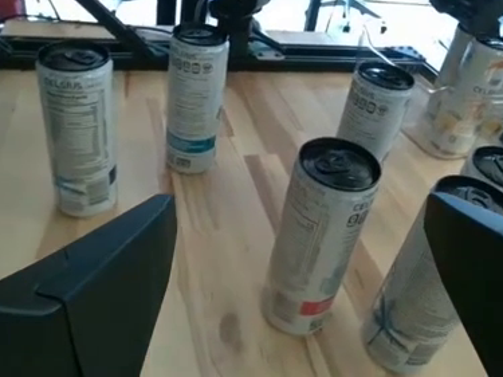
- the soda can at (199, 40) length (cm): 15.7
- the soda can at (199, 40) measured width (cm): 5.4
